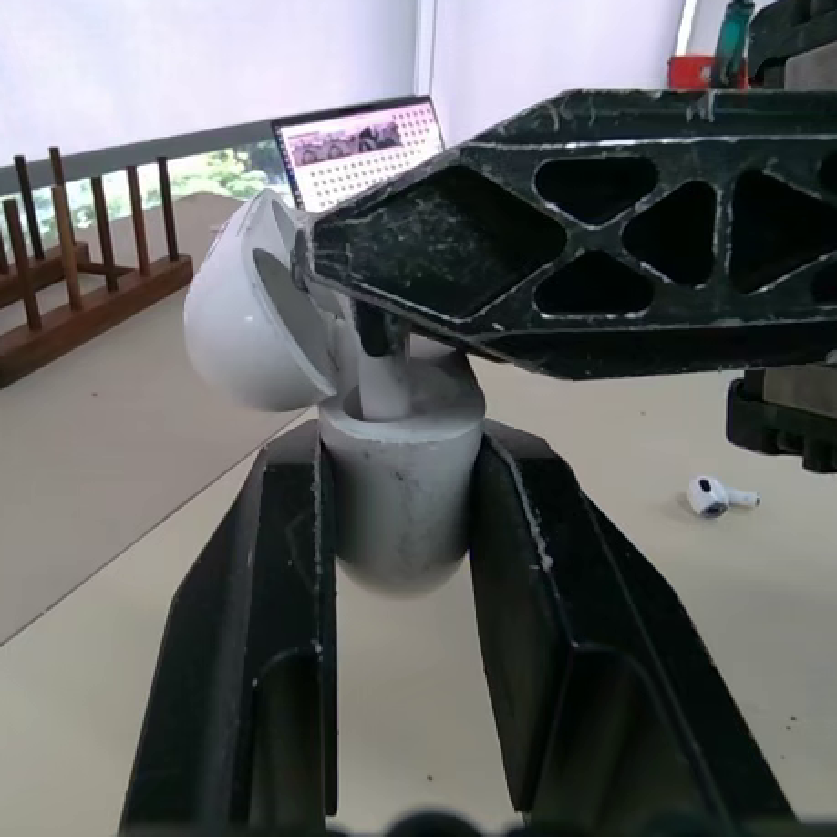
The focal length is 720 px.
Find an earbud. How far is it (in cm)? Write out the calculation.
Location: (710, 498)
Edges: (688, 496), (759, 496)
Apparent size = 759 − 688 = 71 px
Real size ≈ 3.0 cm
Distance = focal length × real size / apparent size = 720 × 3.0 / 71 = 30.4 cm
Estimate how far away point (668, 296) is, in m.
0.065
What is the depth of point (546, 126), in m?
0.064
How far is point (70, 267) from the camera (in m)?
0.441
